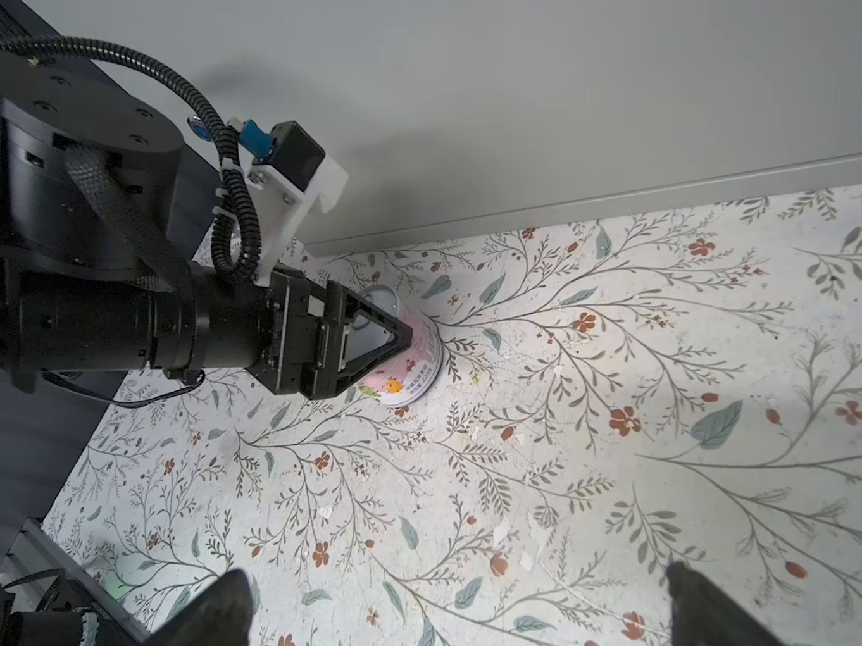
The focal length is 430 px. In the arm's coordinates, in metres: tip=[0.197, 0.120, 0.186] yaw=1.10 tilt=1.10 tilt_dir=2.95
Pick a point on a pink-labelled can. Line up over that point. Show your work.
Pink-labelled can: pixel (399, 381)
Spot straight below the gripper: (614, 616)
Offset right in the image: about -0.131 m
Offset up in the image: about 0.152 m
Image right, in the arm's axes = (cos(yaw), sin(yaw)) = (cos(1.10), sin(1.10)) = (0.454, 0.891)
Image up, in the arm's axes = (-sin(yaw), cos(yaw)) = (-0.891, 0.454)
Move = offset right * image right + offset up * image up = -0.131 * (0.454, 0.891) + 0.152 * (-0.891, 0.454) = (-0.195, -0.048) m
New position = tip + move = (0.197, 0.120) + (-0.195, -0.048) = (0.002, 0.072) m
Distance to move = sqrt((-0.195)^2 + (-0.048)^2) = 0.201 m
Lined up already (within 0.02 m)? 0.201 >= 0.02, so no
